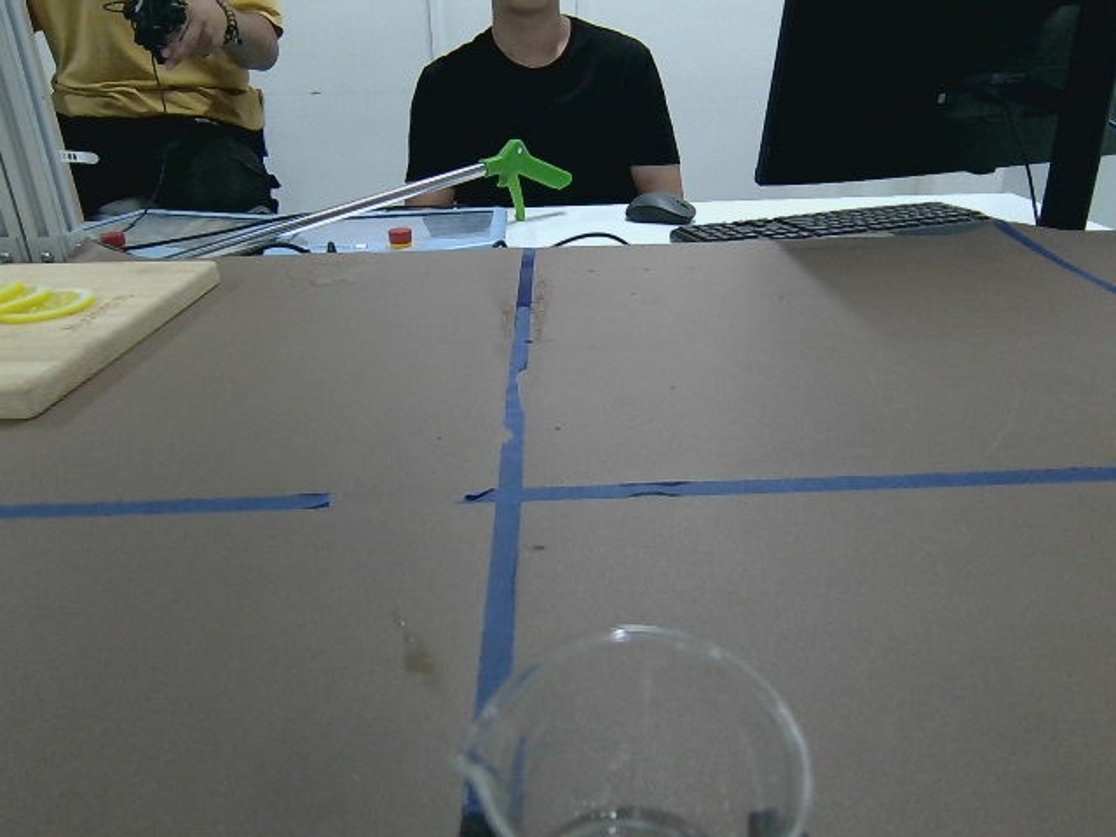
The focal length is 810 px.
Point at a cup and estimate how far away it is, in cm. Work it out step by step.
Pixel: (637, 731)
Endpoints: (469, 731), (799, 731)
Size in pixels = 799 - 469 = 330 px
True size ~ 8.9 cm
Depth = focal length * true size / size in pixels = 810 * 8.9 / 330 = 21.8 cm
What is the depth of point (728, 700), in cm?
24.5
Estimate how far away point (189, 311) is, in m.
0.552
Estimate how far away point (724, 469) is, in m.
0.339
